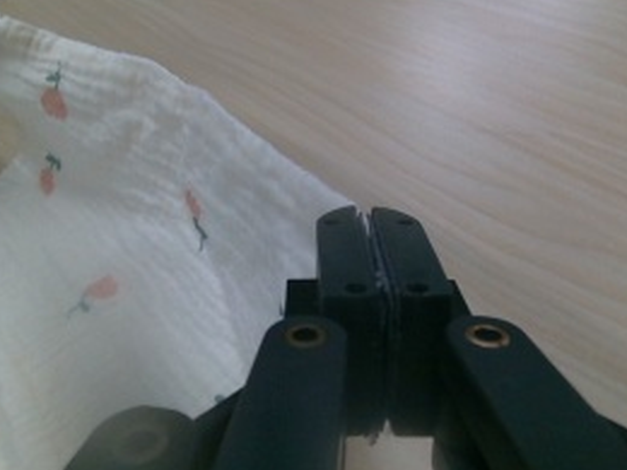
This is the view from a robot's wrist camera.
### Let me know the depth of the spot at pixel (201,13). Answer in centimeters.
42 cm

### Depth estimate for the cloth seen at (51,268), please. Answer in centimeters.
26 cm

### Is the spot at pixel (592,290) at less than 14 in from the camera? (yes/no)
yes

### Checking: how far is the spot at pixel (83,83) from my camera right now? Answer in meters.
0.24 m

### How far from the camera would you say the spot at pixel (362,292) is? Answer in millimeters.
82 mm

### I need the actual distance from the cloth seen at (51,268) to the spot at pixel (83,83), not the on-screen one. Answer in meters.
0.09 m

